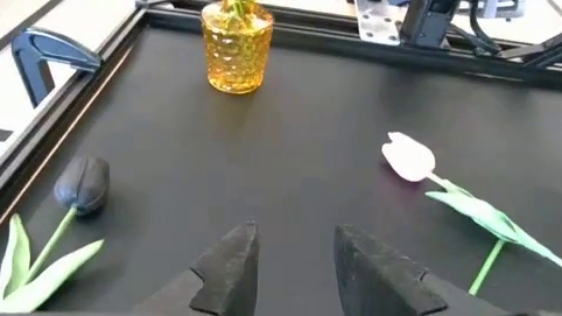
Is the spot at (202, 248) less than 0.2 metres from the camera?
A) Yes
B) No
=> B
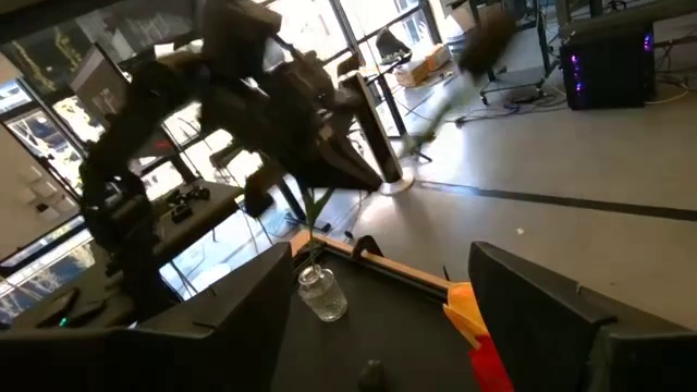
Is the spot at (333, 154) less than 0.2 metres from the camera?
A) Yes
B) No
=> B
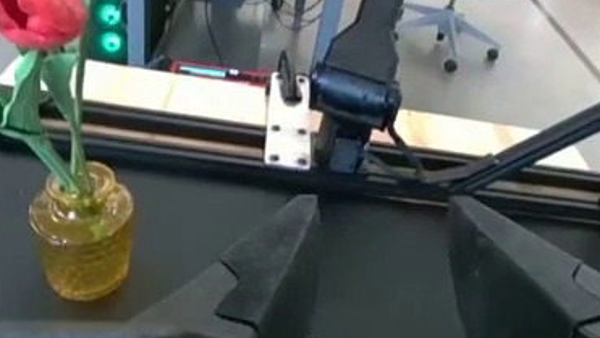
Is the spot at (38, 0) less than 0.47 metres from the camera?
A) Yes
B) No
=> A
